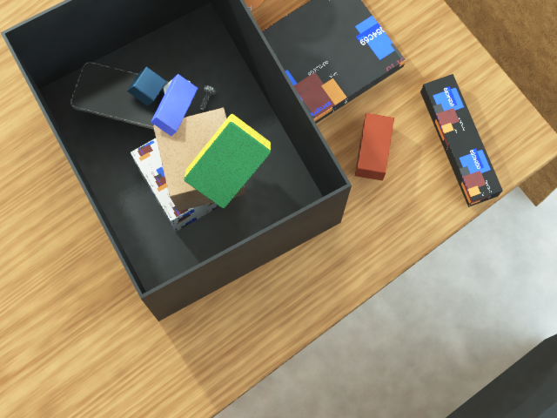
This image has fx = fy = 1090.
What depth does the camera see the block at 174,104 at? about 4.8 ft
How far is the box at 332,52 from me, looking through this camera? about 5.3 ft
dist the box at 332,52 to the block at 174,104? about 1.0 ft
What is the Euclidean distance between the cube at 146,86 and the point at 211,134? about 0.4 ft
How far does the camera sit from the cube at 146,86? about 5.0 ft
